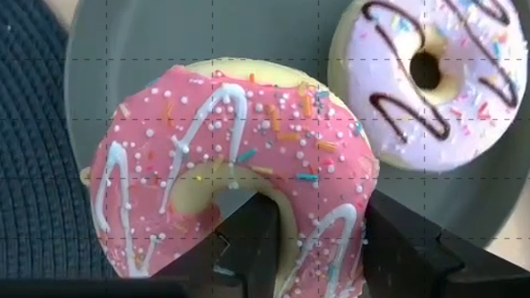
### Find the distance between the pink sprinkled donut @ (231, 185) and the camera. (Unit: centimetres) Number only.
9.1

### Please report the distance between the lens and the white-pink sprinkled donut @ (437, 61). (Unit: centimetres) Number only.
14.9

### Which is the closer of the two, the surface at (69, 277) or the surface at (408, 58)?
surface at (408, 58)

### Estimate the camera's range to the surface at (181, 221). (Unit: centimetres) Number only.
9.5

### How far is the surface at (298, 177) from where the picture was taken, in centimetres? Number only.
8.4

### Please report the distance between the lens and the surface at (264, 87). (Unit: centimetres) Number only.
8.5

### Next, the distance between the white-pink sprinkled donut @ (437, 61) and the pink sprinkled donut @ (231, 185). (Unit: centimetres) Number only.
11.0

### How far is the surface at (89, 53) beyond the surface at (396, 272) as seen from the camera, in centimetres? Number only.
7.5

